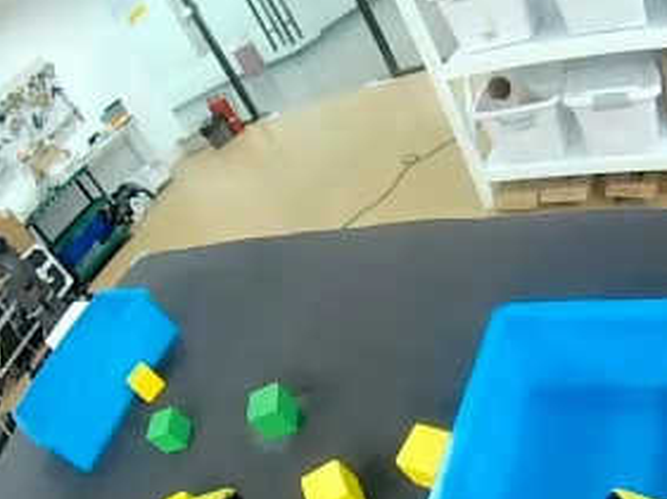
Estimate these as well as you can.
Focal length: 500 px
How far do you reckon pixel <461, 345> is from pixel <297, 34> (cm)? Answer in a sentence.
The distance from pixel <461, 345> to pixel <297, 34> is 392.7 cm.

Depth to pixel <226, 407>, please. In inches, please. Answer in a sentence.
Pixel <226, 407> appears at a camera distance of 18.4 in.

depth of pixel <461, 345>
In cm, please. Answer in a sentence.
Pixel <461, 345> has a depth from the camera of 37.2 cm.

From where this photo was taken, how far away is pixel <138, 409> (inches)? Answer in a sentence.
In camera coordinates, pixel <138, 409> has a depth of 21.7 in.

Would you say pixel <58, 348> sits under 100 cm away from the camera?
Yes.

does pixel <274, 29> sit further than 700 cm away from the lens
No.

